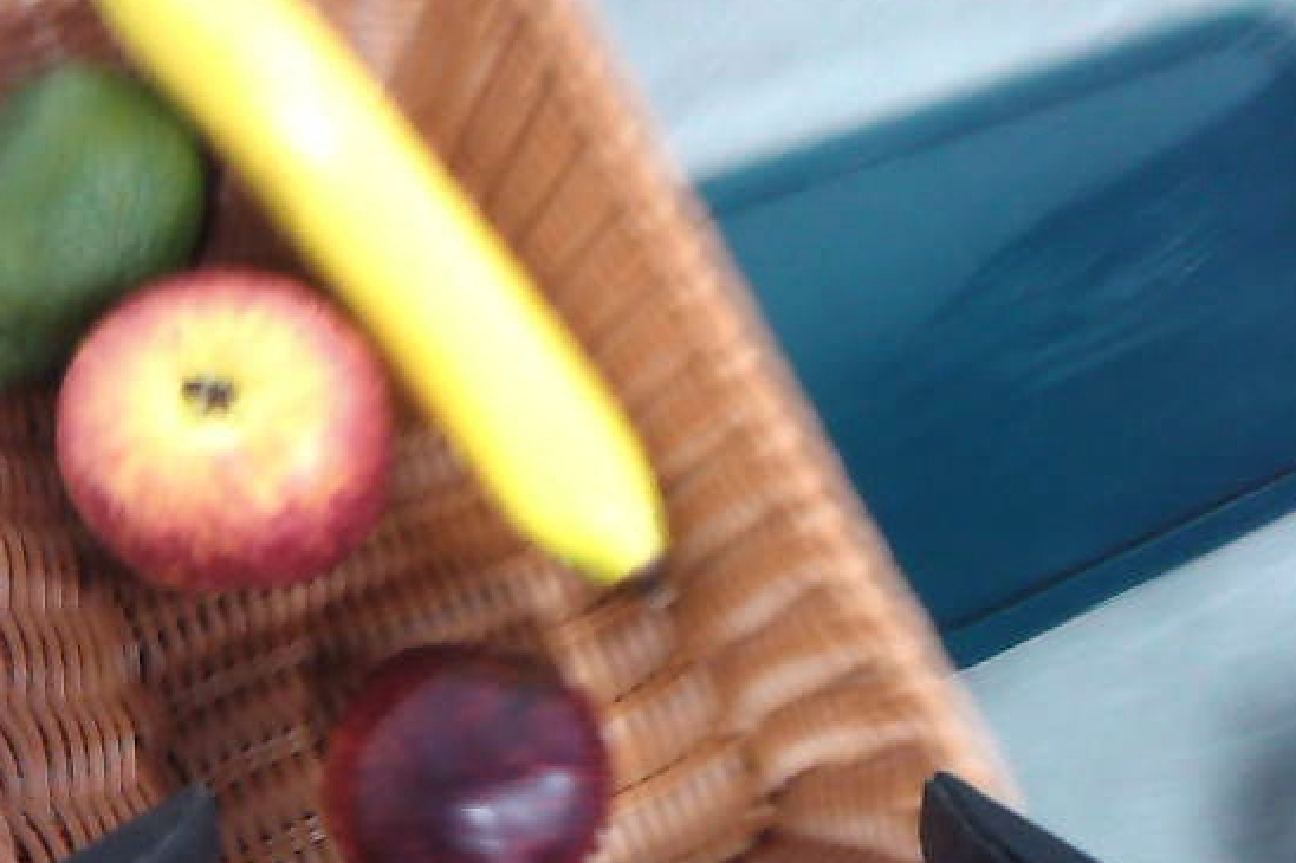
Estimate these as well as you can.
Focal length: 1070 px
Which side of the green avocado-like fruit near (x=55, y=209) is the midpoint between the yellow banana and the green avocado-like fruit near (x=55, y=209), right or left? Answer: right
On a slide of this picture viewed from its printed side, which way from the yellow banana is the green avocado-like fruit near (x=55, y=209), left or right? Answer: left
